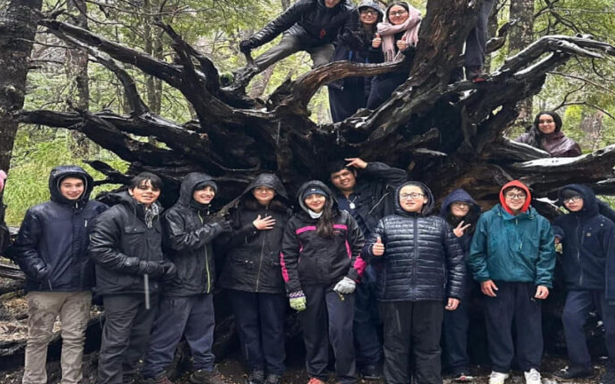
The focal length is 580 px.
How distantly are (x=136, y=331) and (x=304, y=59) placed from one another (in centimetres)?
1623

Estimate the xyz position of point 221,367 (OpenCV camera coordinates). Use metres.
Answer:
(-0.91, 1.88, 6.30)

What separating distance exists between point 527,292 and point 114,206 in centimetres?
407

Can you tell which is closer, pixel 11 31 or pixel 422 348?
pixel 422 348

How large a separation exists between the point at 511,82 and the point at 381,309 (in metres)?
3.02

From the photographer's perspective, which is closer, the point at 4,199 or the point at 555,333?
the point at 555,333

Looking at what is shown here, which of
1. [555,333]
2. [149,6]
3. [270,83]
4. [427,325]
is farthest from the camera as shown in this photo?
[270,83]

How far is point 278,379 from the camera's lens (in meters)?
5.84

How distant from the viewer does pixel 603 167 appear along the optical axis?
6212 mm

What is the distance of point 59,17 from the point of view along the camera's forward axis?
9.58 metres

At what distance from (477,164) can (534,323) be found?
6.90 ft

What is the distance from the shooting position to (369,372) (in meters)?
6.07

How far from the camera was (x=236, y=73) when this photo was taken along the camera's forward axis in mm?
6803

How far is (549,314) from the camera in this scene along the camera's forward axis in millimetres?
6405

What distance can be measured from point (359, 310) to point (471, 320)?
1.41 metres

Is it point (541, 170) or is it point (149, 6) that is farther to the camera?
point (149, 6)

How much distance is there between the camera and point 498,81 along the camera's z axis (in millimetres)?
6546

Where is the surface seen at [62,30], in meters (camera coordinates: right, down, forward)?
(-2.33, -1.54, 5.81)

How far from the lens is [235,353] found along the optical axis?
6637mm

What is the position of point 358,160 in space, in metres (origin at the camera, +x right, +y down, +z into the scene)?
(0.58, -0.35, 6.52)

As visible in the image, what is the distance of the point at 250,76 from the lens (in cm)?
660

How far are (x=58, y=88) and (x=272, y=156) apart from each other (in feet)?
19.0

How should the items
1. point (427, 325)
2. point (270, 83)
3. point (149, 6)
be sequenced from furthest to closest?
point (270, 83) → point (149, 6) → point (427, 325)
